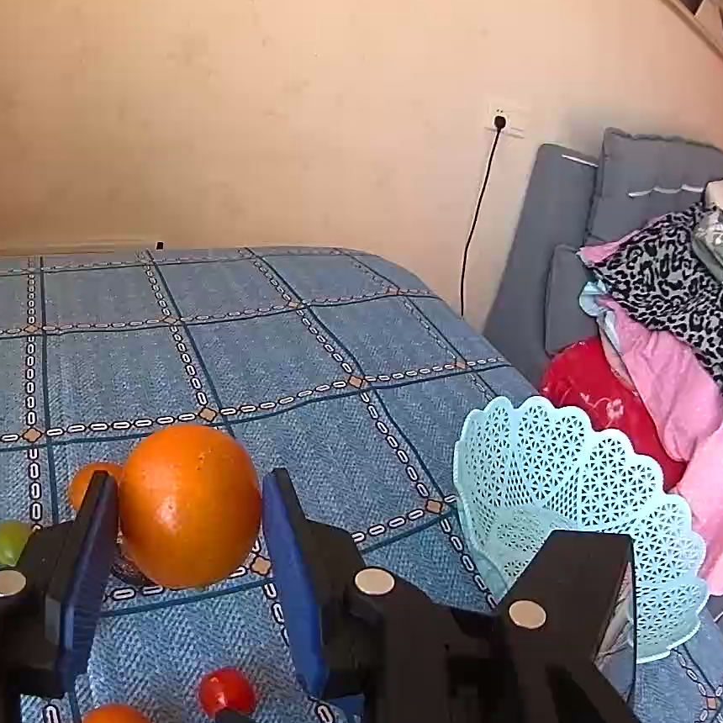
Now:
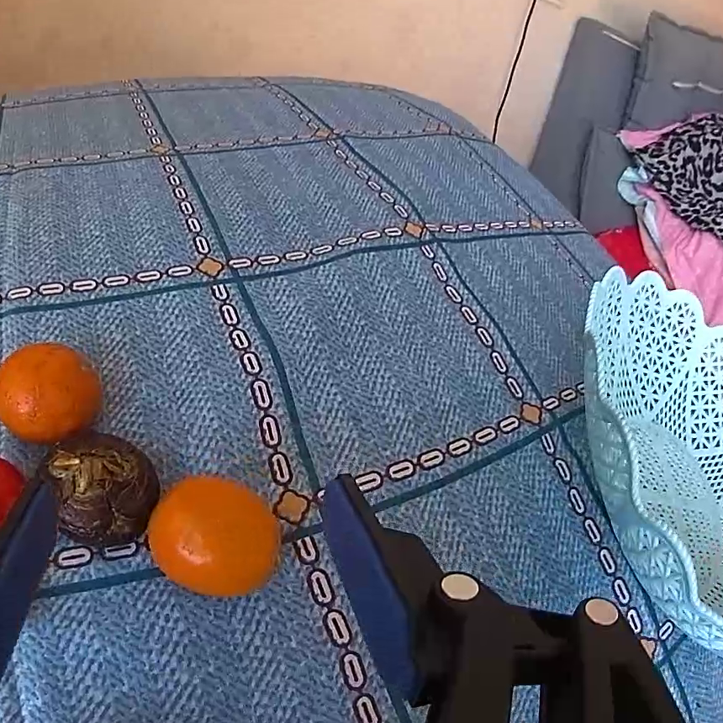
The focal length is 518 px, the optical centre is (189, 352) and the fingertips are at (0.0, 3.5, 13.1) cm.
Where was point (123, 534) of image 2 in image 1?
[154, 579]
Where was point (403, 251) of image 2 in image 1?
[346, 399]
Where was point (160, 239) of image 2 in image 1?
[172, 393]
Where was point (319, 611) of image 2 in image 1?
[278, 627]
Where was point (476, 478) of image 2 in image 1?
[388, 549]
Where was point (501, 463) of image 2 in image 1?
[407, 539]
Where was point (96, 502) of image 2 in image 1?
[136, 558]
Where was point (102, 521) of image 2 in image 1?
[140, 570]
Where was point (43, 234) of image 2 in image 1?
[89, 387]
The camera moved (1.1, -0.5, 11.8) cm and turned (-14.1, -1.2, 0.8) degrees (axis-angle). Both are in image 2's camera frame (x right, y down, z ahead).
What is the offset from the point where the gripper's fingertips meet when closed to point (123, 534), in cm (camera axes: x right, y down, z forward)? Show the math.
Match in image 1: (154, 579)
Lens distortion: too large to triangulate
Estimated depth: about 15.9 cm
Right of the camera: about -2.2 cm
Down from the camera: about 5.9 cm
From the fingertips = (right, down, depth) - fingertips = (-2.2, 5.9, 15.9) - (0.0, 3.5, 13.1) = (-2.2, 2.4, 2.8) cm
Would closing now pinch that exact spot? no
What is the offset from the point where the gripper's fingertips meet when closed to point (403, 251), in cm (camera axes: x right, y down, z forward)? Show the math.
Match in image 1: (346, 399)
Lens distortion: too large to triangulate
Estimated depth: about 27.0 cm
Right of the camera: about 12.0 cm
Down from the camera: about -5.7 cm
From the fingertips = (right, down, depth) - fingertips = (12.0, -5.7, 27.0) - (0.0, 3.5, 13.1) = (12.0, -9.2, 13.9) cm
Would closing now pinch that exact spot? no
